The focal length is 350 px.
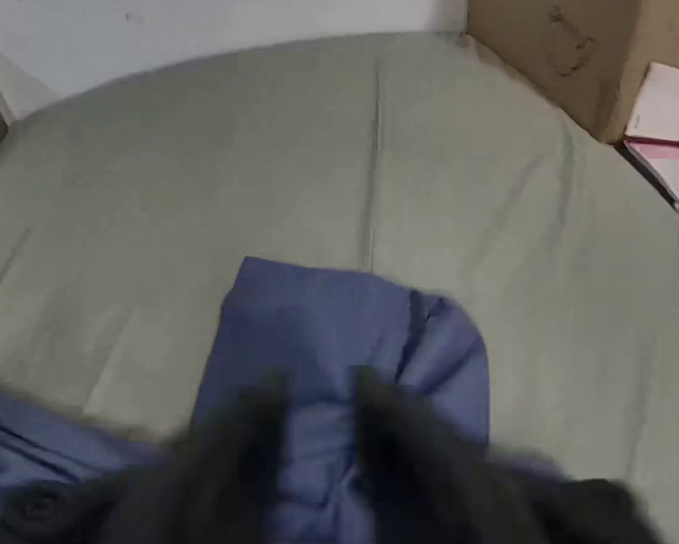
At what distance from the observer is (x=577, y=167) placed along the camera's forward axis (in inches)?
15.21

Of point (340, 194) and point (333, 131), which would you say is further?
point (333, 131)

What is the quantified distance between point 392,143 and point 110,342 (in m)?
0.396

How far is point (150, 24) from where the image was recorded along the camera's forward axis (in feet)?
2.177

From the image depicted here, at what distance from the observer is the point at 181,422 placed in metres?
0.232

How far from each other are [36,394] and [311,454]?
26.6 centimetres

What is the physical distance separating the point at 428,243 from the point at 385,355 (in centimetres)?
12.5

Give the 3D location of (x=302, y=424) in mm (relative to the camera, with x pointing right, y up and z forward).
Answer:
(-23, -104, 223)

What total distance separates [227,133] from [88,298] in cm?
30.9

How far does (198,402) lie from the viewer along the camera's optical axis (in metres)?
0.241

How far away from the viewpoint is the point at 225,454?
6.8cm

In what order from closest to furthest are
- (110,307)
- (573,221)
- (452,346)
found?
(452,346) → (110,307) → (573,221)

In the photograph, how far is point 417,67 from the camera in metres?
0.595

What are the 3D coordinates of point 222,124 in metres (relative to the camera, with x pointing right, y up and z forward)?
(-0.183, 0.230, 0.492)

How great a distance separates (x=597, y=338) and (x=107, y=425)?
41.6 centimetres

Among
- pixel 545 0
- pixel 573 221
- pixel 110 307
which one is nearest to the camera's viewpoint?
pixel 110 307

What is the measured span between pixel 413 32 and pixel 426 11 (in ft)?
0.255

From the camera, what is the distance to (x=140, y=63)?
746mm

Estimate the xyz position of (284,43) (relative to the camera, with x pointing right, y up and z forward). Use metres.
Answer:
(-0.135, 0.580, 0.752)

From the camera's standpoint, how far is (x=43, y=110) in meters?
0.719

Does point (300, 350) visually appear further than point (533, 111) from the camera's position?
No

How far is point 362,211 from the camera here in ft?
1.158

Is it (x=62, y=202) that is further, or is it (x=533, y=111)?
(x=533, y=111)
